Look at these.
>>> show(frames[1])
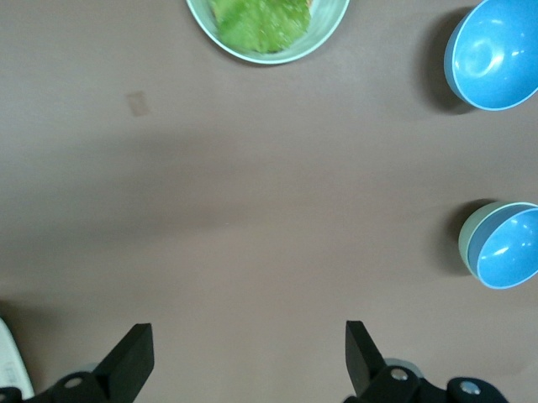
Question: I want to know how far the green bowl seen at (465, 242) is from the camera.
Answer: 48 cm

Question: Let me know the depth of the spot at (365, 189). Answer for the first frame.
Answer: 49 cm

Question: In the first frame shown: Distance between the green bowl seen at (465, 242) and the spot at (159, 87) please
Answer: 49 cm

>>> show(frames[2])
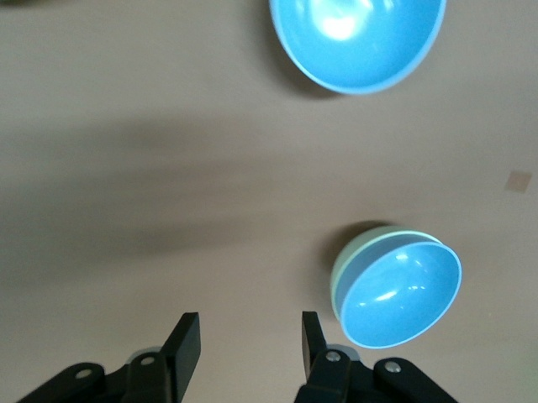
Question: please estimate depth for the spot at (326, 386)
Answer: 9 cm

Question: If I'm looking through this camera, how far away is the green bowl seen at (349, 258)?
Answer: 32 cm

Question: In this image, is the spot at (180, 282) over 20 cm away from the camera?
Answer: yep

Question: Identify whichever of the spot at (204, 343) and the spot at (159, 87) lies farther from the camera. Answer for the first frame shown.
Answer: the spot at (204, 343)

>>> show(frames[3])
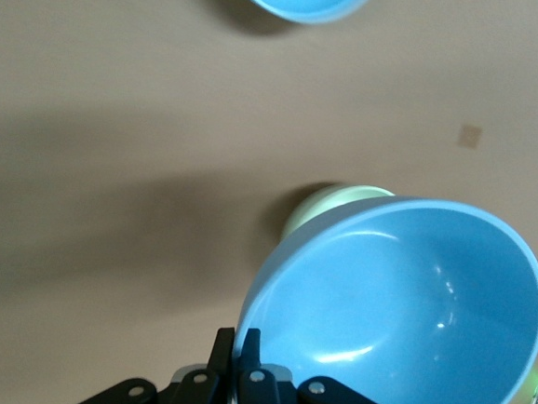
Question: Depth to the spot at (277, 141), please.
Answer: 34 cm

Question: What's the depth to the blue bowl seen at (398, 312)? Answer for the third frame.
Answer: 17 cm

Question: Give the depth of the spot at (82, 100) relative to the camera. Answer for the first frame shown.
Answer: 42 cm

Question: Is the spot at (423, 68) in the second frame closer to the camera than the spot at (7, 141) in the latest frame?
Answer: nope

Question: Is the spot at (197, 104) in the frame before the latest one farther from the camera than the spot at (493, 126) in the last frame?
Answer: nope

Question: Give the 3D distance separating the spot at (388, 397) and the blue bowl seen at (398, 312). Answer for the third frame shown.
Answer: 4 cm

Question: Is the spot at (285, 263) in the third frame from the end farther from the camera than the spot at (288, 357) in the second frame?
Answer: yep

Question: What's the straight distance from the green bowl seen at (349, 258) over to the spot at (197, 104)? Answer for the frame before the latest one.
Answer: 21 cm

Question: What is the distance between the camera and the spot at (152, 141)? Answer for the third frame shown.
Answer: 31 cm

